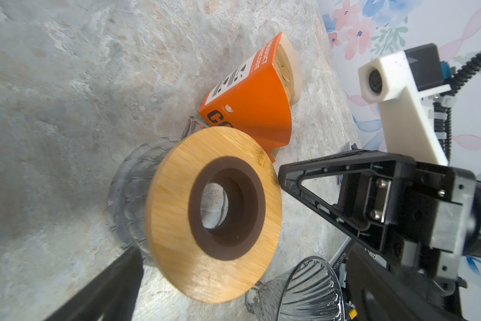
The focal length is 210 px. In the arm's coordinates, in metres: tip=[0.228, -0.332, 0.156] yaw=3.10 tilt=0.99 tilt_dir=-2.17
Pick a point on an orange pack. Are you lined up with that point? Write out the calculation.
Orange pack: pixel (250, 100)
Going straight down, the gripper lands at: (204, 248)
Offset right in the picture ≈ 0.061 m
Offset up in the picture ≈ 0.119 m
Picture right, in the arm's axes = (cos(yaw), sin(yaw)) = (cos(3.10), sin(3.10)) = (-0.999, 0.042)
Picture up, in the arm's axes = (-sin(yaw), cos(yaw)) = (-0.042, -0.999)
Move = offset right * picture right + offset up * picture up = 0.061 * (-0.999, 0.042) + 0.119 * (-0.042, -0.999) = (-0.066, -0.116) m
Goal = tip + move = (0.228, -0.332) + (-0.066, -0.116) = (0.162, -0.448) m
Distance to move = sqrt((-0.066)^2 + (-0.116)^2) = 0.133 m
Lined up (within 0.02 m)? 0.133 >= 0.02, so no
